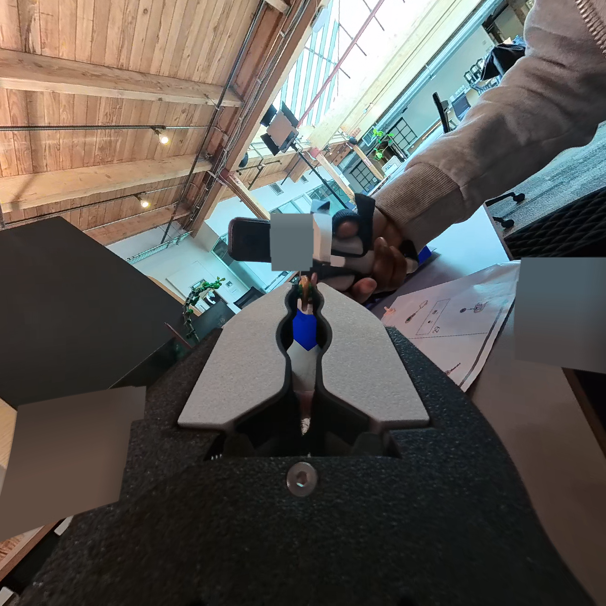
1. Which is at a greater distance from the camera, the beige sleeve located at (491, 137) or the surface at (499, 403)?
I'd go with the beige sleeve located at (491, 137).
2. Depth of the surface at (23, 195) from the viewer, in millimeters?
Roughly 2646mm from the viewpoint.
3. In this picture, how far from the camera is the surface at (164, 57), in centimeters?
It's about 282.5cm away.
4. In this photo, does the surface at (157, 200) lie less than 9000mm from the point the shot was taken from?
Yes.
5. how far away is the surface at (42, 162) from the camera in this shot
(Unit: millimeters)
It's roughly 2788mm from the lens.
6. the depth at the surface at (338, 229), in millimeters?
Around 221mm.
